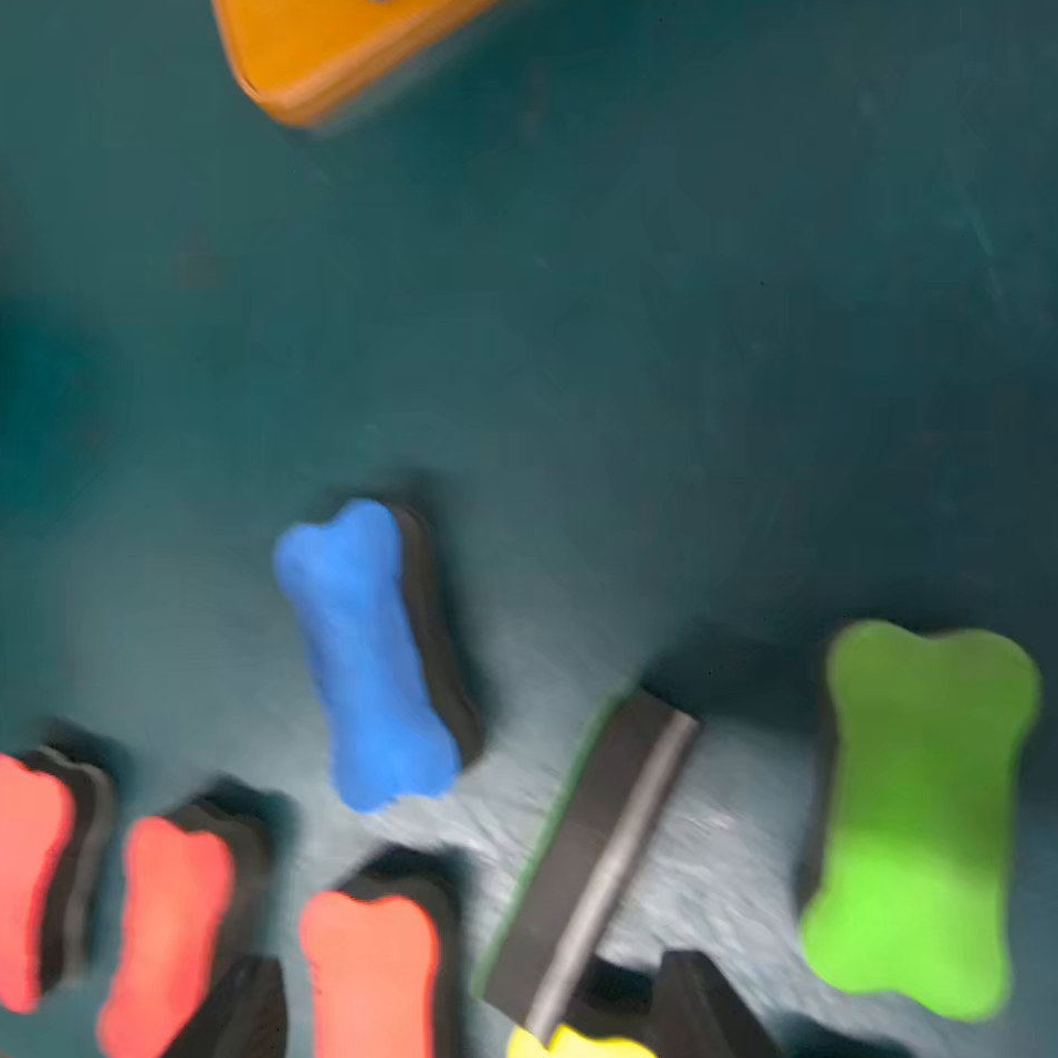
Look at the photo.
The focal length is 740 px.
**Question:** how big is the green eraser seen at <932, 698> lengthwise
(Unit: cm) Number only.
**Answer:** 7

**Question:** Which is the more faraway one, the green eraser seen at <932, 698> or the blue eraser seen at <343, 559>?
**Answer:** blue eraser

**Question:** How far off is the green eraser seen at <932, 698> from the blue eraser seen at <343, 559>? (Unit: cm) Number only.
**Answer:** 13

